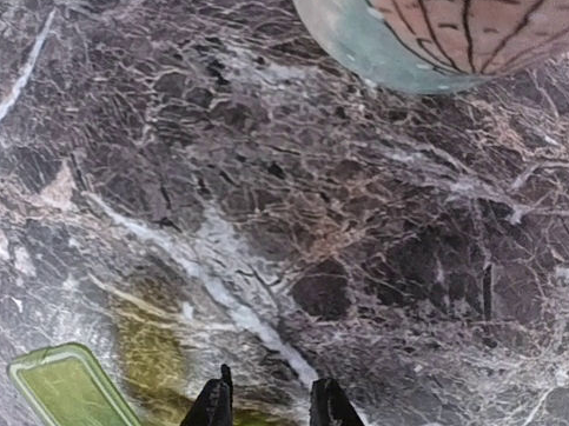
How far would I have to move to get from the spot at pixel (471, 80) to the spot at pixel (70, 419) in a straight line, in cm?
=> 13.5
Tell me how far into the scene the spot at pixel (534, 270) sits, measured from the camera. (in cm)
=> 10.6
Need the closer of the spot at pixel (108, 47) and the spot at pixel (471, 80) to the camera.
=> spot at pixel (471, 80)
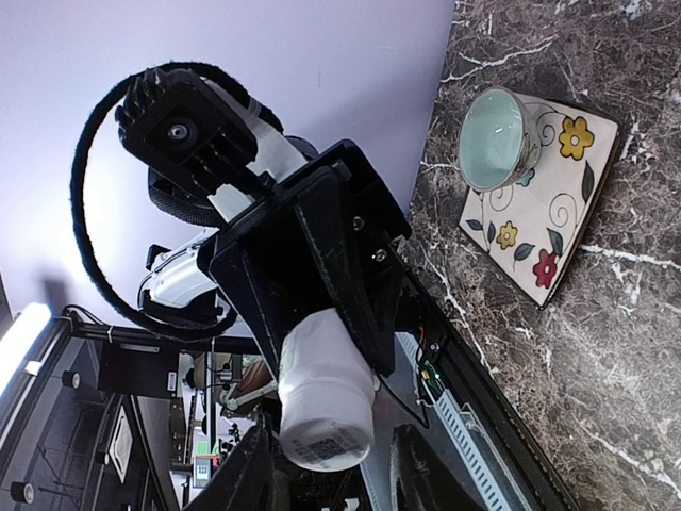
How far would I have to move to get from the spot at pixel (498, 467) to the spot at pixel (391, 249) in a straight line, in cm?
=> 37.3
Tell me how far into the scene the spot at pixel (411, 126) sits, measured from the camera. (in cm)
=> 67.6
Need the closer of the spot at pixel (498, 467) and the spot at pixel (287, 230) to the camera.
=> spot at pixel (287, 230)
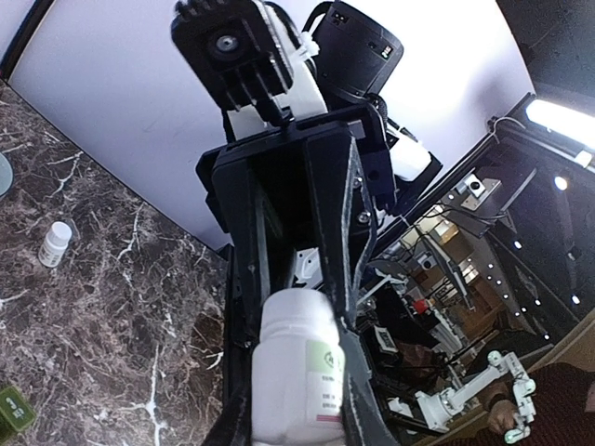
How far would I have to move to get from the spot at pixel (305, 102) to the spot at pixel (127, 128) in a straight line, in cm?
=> 60.6
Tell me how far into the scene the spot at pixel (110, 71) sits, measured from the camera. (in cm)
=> 55.2
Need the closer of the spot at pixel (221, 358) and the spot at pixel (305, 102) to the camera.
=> spot at pixel (305, 102)
